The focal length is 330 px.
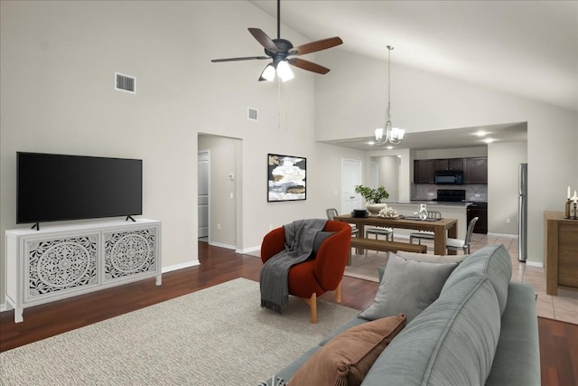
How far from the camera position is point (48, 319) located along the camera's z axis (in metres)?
3.18

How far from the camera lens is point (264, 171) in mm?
6469

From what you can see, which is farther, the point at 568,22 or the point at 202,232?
the point at 202,232

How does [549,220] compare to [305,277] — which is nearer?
[305,277]

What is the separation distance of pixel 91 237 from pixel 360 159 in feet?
24.8

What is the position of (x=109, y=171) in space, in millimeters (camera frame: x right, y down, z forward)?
(-2197, -266, 4000)

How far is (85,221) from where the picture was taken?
3969 millimetres

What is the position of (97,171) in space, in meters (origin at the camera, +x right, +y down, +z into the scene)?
(-2.28, -0.26, 3.88)

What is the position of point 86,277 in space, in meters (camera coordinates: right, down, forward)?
(-2.19, 0.92, 3.53)

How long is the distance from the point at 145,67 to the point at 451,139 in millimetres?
6291

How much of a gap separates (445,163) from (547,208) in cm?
423

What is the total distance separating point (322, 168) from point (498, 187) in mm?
4137

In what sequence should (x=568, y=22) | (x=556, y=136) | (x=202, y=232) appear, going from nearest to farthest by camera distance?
(x=568, y=22) → (x=556, y=136) → (x=202, y=232)

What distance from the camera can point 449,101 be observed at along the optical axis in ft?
18.9

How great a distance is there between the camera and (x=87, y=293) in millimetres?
3789

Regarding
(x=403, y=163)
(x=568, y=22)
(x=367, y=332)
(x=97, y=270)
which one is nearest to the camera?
(x=367, y=332)

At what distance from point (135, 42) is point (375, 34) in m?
3.35

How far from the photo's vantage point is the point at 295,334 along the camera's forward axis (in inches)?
110

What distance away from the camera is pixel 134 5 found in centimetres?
438

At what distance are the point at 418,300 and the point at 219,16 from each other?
5.48m

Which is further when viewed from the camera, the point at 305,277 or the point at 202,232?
the point at 202,232

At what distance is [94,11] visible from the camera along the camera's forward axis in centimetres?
401

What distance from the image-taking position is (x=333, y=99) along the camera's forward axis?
738cm
